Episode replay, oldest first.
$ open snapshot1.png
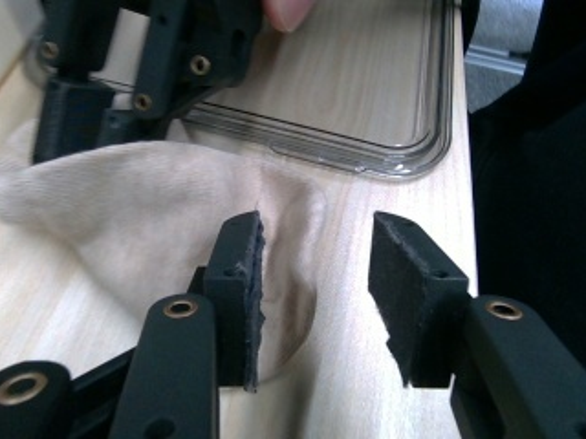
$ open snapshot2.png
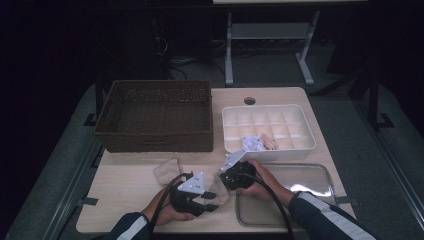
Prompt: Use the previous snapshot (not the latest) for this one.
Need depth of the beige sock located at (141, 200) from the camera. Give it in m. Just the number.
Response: 0.125

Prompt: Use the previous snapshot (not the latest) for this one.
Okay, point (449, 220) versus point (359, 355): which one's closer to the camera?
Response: point (359, 355)

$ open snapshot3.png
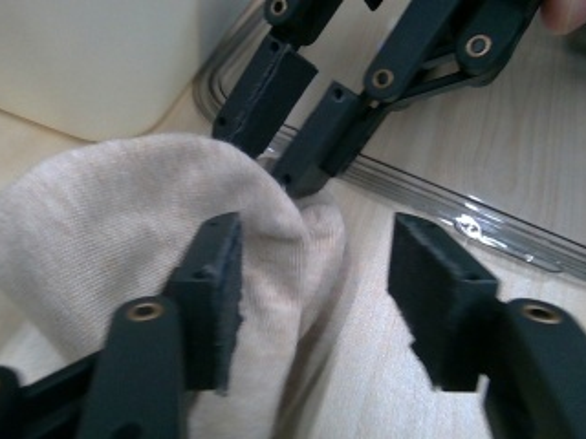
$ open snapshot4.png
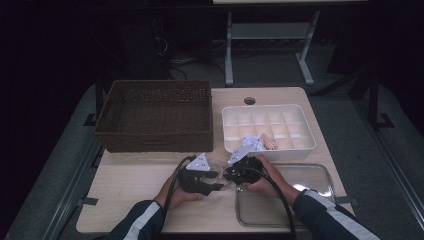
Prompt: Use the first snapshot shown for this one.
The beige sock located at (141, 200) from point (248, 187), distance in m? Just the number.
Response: 0.036

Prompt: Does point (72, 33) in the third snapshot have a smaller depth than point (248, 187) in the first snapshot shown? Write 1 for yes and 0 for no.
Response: 1

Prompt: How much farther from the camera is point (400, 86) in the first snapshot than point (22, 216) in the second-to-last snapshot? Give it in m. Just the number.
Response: 0.128

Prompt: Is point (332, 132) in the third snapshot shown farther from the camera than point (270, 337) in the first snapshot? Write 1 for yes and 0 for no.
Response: 0

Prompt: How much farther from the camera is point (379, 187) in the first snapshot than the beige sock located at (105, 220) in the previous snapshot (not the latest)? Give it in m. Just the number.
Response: 0.091

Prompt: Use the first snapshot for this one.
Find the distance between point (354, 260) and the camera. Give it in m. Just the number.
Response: 0.154

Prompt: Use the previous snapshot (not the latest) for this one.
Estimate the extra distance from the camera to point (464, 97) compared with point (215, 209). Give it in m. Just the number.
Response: 0.110

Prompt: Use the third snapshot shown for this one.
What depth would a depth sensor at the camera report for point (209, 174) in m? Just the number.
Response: 0.089

